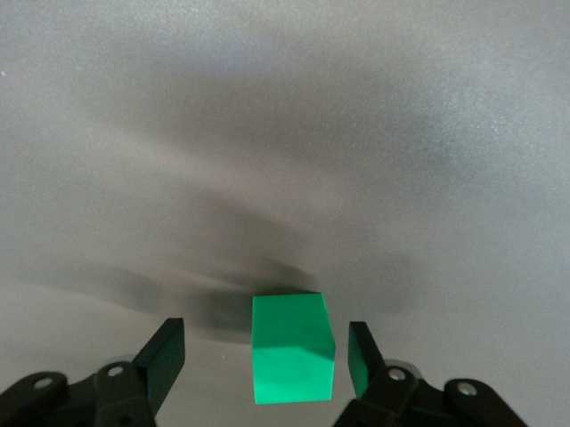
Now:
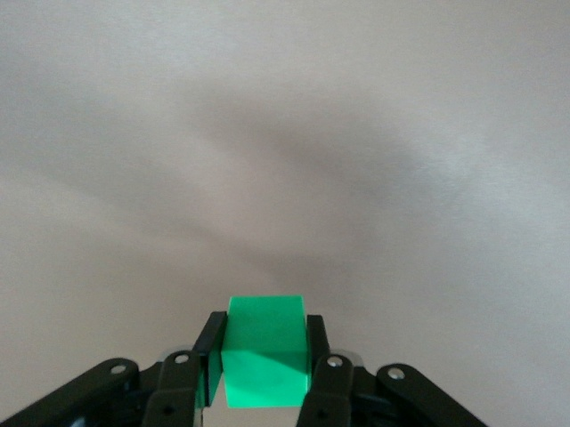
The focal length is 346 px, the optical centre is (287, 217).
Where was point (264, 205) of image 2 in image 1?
[479, 159]
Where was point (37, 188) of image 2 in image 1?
[79, 166]
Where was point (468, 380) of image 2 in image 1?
out of view
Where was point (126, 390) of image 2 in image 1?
on the gripper
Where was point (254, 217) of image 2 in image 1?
[456, 183]
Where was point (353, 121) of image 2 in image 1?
out of view
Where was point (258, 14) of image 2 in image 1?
out of view
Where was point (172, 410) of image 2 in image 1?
on the gripper
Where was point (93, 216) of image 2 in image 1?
[177, 208]
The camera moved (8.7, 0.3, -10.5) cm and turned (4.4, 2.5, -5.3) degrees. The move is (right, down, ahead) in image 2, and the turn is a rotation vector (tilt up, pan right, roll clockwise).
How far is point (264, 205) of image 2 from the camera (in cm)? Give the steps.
Match in image 1: (479, 159)
Lens distortion: small
Without the rotation = (479, 159) rotated by (-4.4, -2.5, 5.3) degrees = (461, 204)
Shift in x = 461 - 264 = 197 px
Pixels from centre = 461 - 287 = 174 px
Depth = (focal length × move right - pixels from centre × move ahead) / shift = (346 × 8.7 - 174 × (-10.5)) / 197 = (3010.2 - (-1827)) / 197 = 4837.2 / 197 = 24.6 cm
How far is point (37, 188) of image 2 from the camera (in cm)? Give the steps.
Match in image 1: (79, 166)
Lens distortion: small
Without the rotation = (79, 166) rotated by (-4.4, -2.5, 5.3) degrees = (65, 172)
Shift in x = 65 - 37 = 28 px
Pixels from centre = 65 - 287 = -222 px
Depth = (focal length × move right - pixels from centre × move ahead) / shift = (346 × 8.7 - (-222) × (-10.5)) / 28 = (3010.2 - 2331) / 28 = 679.2 / 28 = 24.3 cm
